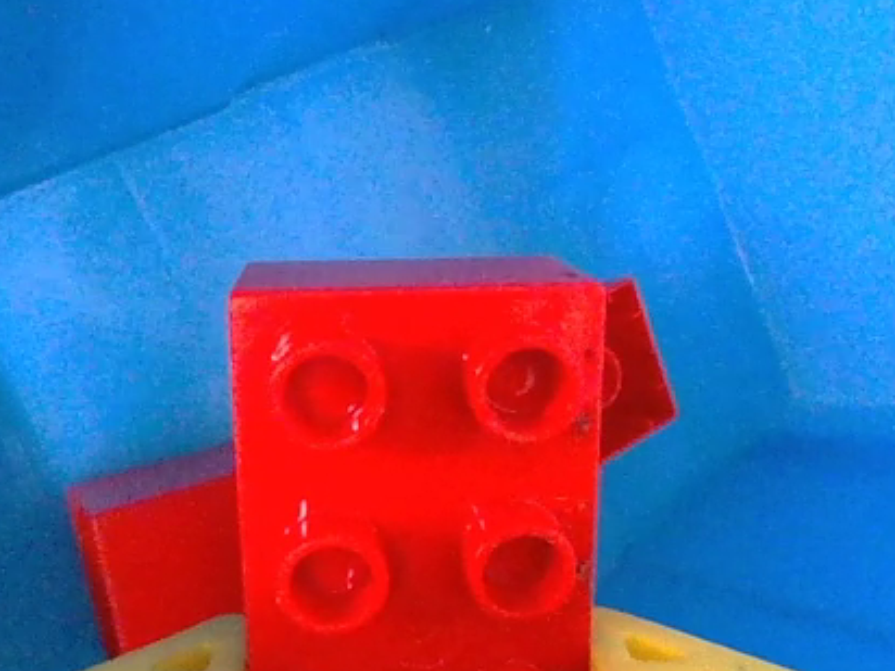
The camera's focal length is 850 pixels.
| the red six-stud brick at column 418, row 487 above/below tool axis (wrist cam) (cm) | up: 3.0 |
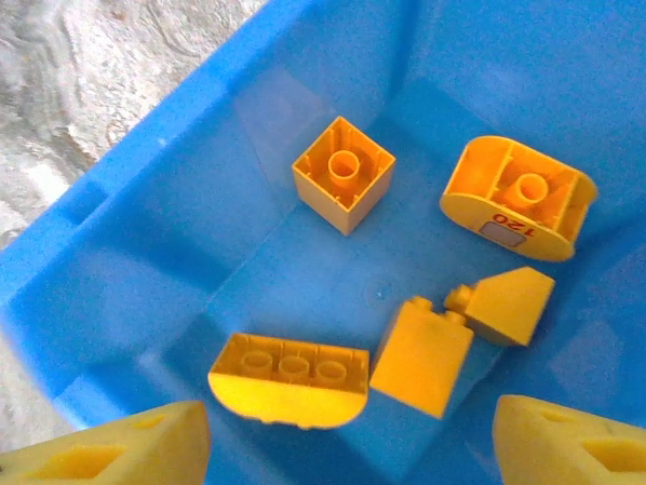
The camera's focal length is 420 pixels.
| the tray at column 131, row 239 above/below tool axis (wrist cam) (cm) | up: 2.3 |
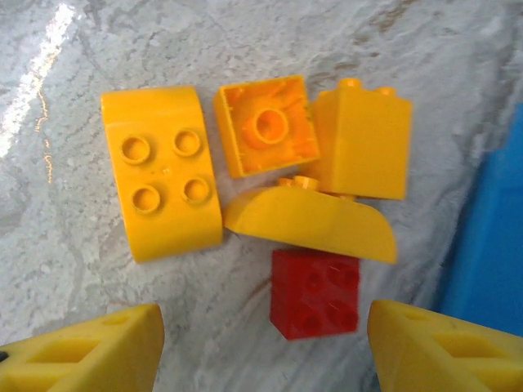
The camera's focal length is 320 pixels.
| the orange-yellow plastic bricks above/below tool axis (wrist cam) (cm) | up: 3.4 |
